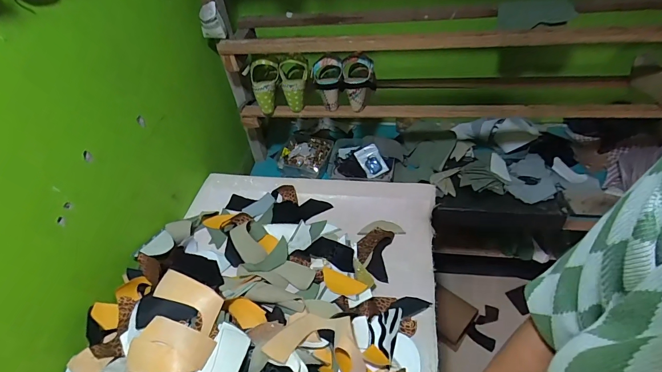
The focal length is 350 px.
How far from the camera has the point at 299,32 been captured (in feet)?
3.235

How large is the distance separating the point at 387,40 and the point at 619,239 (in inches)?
25.82

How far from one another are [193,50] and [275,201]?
44.4 centimetres

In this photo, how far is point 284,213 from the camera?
0.839m

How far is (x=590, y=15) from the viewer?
30.63 inches

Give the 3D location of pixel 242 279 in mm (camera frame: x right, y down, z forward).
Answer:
(-181, 191, 719)

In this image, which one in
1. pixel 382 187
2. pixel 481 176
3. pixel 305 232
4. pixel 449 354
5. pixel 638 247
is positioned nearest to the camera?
pixel 638 247

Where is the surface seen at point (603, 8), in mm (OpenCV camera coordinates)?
(602, -392, 780)

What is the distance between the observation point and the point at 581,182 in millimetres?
999

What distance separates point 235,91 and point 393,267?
67.3 cm

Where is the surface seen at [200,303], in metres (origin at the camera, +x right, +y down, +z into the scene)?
(-0.226, 0.203, 0.610)

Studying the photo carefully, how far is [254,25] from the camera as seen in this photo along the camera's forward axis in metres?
1.005

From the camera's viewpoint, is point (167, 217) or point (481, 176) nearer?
point (167, 217)

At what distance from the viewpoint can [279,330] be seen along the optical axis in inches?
25.88

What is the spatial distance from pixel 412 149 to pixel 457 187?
0.195 metres

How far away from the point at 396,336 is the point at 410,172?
0.588 m

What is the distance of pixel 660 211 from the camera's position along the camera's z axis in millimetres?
212

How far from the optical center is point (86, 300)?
0.610 meters

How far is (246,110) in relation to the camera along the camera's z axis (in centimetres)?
101.5

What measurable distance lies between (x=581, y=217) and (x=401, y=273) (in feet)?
1.805

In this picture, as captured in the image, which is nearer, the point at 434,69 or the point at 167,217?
the point at 167,217

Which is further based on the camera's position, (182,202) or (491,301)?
(491,301)

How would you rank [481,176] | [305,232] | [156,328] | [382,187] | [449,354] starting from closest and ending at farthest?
[156,328], [305,232], [382,187], [481,176], [449,354]
